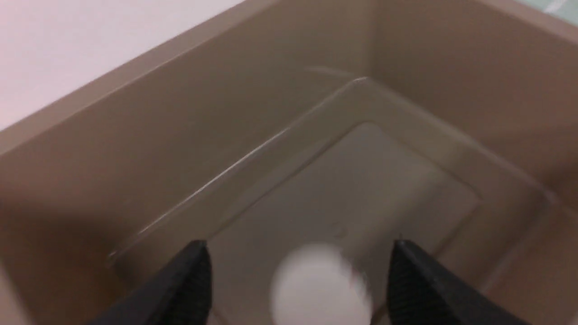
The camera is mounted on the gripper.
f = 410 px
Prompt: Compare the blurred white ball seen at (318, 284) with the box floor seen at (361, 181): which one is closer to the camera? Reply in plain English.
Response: Between the blurred white ball seen at (318, 284) and the box floor seen at (361, 181), the one closer to the camera is the blurred white ball.

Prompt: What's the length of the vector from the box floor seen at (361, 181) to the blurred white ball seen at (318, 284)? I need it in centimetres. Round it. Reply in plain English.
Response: Going straight from the box floor seen at (361, 181) to the blurred white ball seen at (318, 284) covers 8 centimetres.

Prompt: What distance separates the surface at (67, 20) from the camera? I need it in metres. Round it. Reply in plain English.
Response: The z-distance from the camera to the surface at (67, 20) is 0.33 metres.

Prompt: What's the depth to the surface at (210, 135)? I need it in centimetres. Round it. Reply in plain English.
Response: In this image, the depth of the surface at (210, 135) is roughly 26 centimetres.

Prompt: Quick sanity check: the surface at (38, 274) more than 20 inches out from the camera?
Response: No.

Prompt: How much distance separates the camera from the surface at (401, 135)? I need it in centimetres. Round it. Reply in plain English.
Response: The surface at (401, 135) lies at roughly 30 centimetres from the camera.

